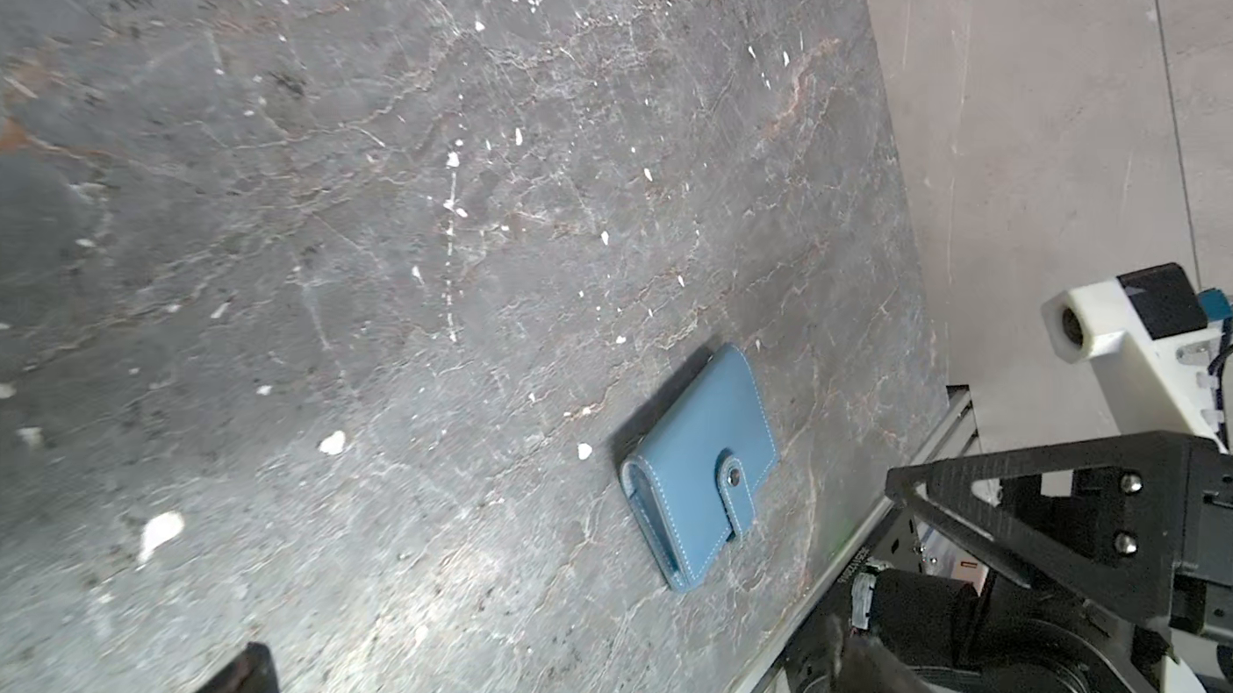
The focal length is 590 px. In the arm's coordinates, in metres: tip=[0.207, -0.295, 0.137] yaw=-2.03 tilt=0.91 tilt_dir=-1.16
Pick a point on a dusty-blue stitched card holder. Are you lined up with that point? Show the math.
Dusty-blue stitched card holder: at (695, 471)
Where the gripper would land if lowered straight down: (310, 579)
Error right in the picture: about 0.177 m
Error up in the picture: about 0.030 m
Picture right, in the arm's axes = (cos(yaw), sin(yaw)) = (cos(-2.03), sin(-2.03)) = (-0.443, -0.896)
Picture up, in the arm's axes = (-sin(yaw), cos(yaw)) = (0.896, -0.443)
Move = error right * picture right + error up * picture up = 0.177 * (-0.443, -0.896) + 0.030 * (0.896, -0.443) = (-0.052, -0.172) m
Target = tip + move = (0.207, -0.295) + (-0.052, -0.172) = (0.155, -0.467) m
Distance to move = sqrt((-0.052)^2 + (-0.172)^2) = 0.180 m
Lined up (within 0.02 m)? 0.180 >= 0.02, so no
